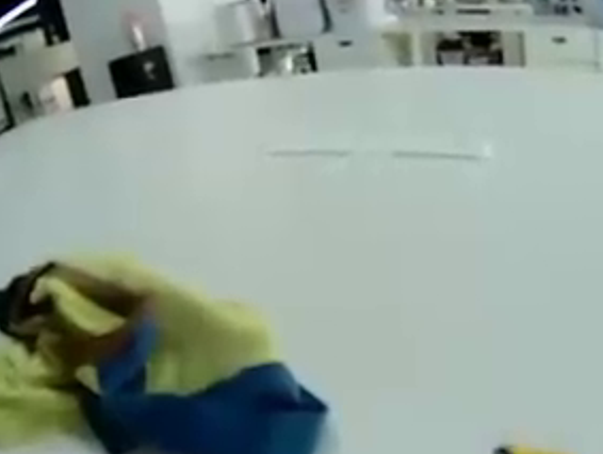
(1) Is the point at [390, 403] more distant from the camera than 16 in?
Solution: no
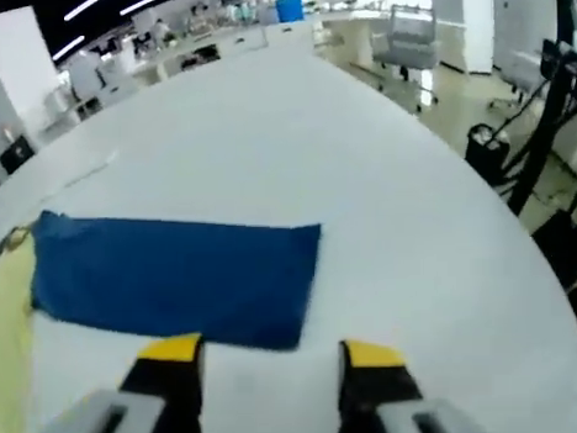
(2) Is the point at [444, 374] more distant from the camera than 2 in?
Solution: yes
